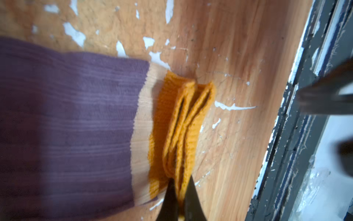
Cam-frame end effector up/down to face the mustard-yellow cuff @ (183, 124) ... up
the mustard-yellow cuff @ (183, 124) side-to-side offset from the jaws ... right: 0.4 cm
